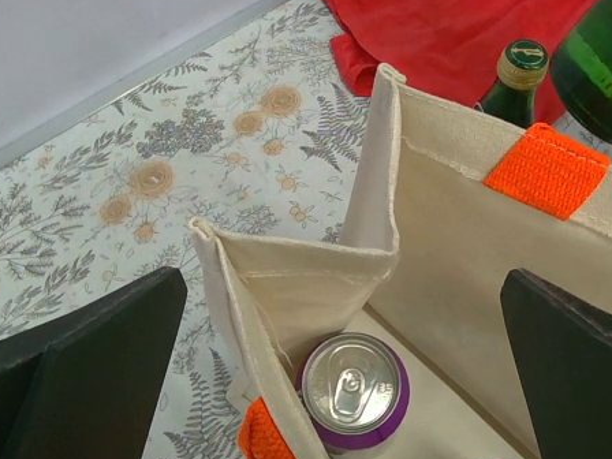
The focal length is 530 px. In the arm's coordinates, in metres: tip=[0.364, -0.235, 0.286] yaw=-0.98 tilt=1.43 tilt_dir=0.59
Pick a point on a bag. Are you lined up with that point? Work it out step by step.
Bag: pixel (461, 217)
Where the gripper would land, going straight down: (344, 403)
Error right in the picture ≈ 0.056 m
Error up in the picture ≈ 0.068 m
Picture right, in the arm's axes = (cos(yaw), sin(yaw)) = (cos(-0.98), sin(-0.98)) = (0.557, -0.830)
Picture up, in the arm's axes = (-sin(yaw), cos(yaw)) = (0.830, 0.557)
Move = error right · picture right + error up · picture up = 0.056 · (0.557, -0.830) + 0.068 · (0.830, 0.557) = (0.088, -0.009) m
New position = tip + move = (0.364, -0.235) + (0.088, -0.009) = (0.452, -0.244) m
Length of the move = √(0.088² + (-0.009)²) = 0.088 m
Lined up (within 0.02 m)? 0.088 ≥ 0.02, so no
